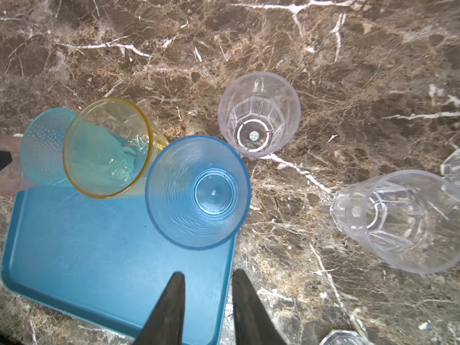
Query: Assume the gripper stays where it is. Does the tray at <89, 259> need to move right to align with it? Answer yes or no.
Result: yes
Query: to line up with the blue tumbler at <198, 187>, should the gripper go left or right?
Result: left
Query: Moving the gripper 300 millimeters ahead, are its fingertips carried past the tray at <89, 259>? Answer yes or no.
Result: yes
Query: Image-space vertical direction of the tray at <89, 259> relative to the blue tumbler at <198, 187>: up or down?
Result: down
